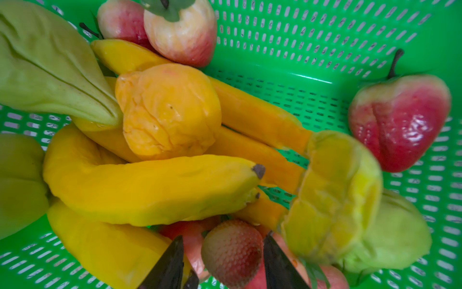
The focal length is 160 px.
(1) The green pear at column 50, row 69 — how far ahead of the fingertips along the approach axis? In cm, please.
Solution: About 5.6 centimetres
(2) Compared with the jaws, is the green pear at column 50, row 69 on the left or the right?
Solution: Left
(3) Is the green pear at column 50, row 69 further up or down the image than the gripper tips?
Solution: Up
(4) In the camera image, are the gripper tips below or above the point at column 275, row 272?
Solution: Above
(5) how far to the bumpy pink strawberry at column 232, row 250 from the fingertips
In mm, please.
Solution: About 6 millimetres
